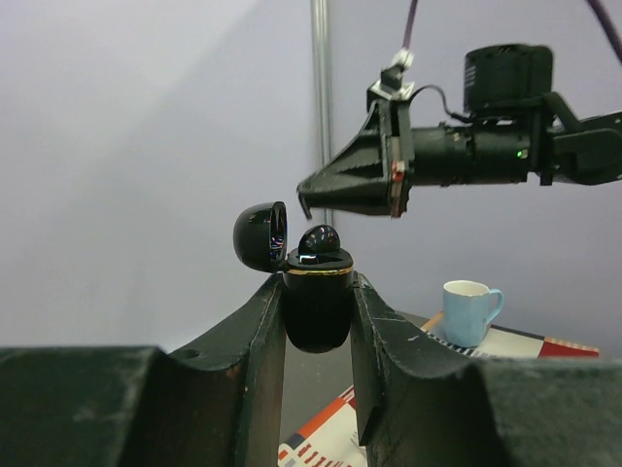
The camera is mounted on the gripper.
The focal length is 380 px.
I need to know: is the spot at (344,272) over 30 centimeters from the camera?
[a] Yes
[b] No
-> b
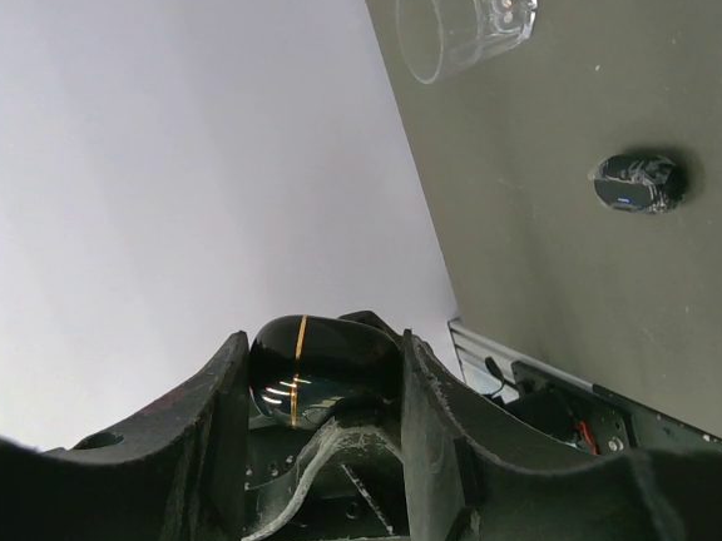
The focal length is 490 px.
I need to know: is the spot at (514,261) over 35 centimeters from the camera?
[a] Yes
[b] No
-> a
